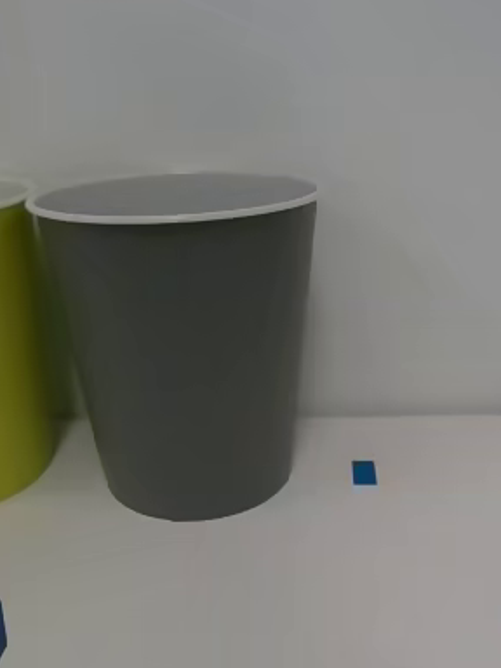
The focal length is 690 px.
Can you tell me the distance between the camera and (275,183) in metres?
0.565

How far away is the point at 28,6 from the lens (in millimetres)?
559

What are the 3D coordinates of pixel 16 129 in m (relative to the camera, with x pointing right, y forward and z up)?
(-0.195, 0.592, 0.169)

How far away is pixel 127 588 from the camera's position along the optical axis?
1.419 ft

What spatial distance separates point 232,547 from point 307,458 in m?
0.137

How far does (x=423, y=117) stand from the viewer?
22.52 inches

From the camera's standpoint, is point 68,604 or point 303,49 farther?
point 303,49

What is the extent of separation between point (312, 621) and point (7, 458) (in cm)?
27.3

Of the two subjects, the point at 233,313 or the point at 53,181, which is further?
the point at 53,181

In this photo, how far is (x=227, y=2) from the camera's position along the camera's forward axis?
55.0cm

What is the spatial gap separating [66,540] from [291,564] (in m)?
0.165

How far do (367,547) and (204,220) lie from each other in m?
0.248

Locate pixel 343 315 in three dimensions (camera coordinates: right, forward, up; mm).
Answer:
(85, 634, 15)

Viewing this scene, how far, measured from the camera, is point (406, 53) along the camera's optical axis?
1.823 feet

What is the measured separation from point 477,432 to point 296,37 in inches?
14.43

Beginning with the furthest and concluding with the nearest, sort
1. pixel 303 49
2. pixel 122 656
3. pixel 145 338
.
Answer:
pixel 303 49 > pixel 145 338 > pixel 122 656

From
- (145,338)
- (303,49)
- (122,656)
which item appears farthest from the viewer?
(303,49)

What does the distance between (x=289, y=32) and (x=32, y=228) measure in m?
0.249

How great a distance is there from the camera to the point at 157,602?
0.421 meters

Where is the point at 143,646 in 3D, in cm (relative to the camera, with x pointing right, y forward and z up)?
(-6.3, 38.5, -18.4)

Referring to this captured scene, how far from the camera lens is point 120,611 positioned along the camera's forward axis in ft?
1.355

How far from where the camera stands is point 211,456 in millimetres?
482

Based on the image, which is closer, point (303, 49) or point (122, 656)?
point (122, 656)
